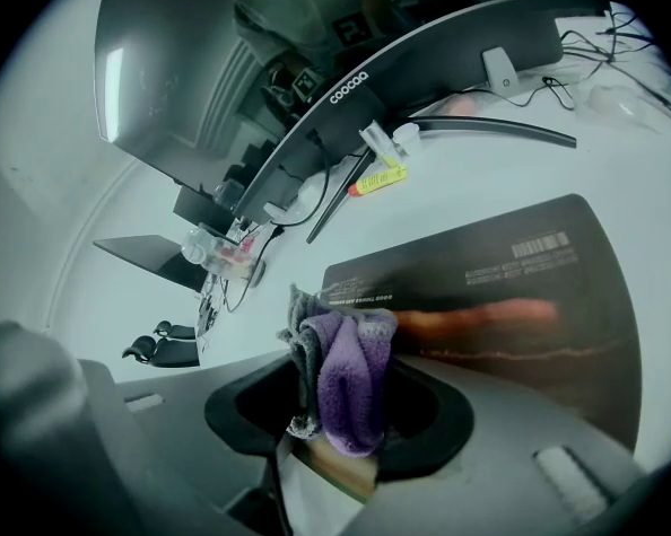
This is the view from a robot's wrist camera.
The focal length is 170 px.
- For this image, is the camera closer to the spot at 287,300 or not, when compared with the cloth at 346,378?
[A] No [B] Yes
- [A]
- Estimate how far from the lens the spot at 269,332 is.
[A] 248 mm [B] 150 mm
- [A]
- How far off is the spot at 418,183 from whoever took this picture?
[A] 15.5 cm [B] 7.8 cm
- [A]
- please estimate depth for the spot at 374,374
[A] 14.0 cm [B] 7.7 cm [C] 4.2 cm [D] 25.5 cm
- [B]
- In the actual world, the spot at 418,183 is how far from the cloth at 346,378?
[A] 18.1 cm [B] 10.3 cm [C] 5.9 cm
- [A]
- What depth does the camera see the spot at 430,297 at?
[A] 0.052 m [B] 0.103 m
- [B]
